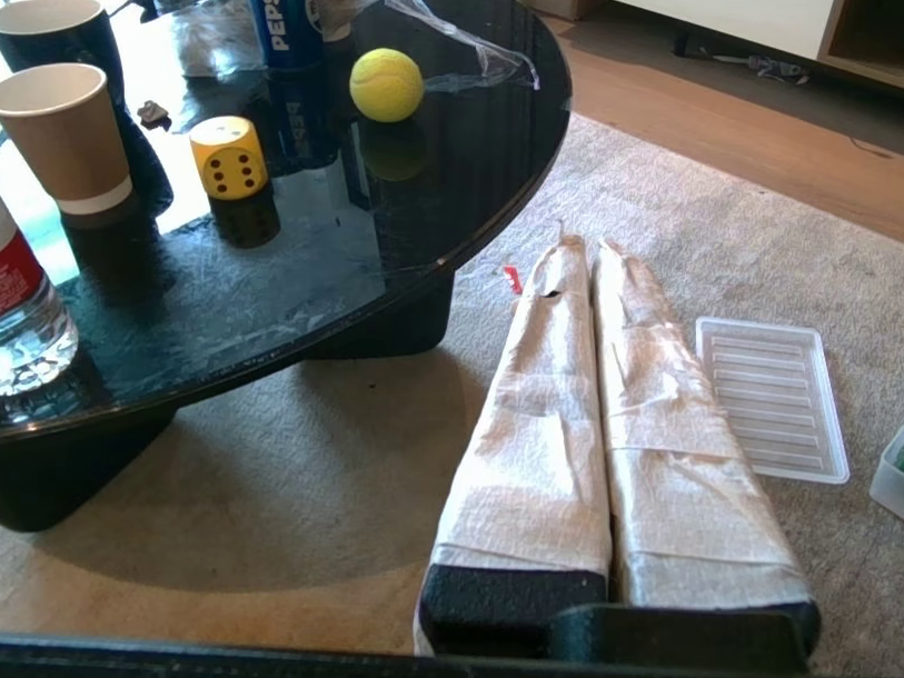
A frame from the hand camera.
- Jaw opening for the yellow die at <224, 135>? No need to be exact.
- 0.05 m
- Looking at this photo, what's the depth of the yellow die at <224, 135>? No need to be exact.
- 0.56 m
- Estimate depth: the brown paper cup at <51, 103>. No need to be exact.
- 0.52 m
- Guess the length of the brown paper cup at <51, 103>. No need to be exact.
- 0.11 m
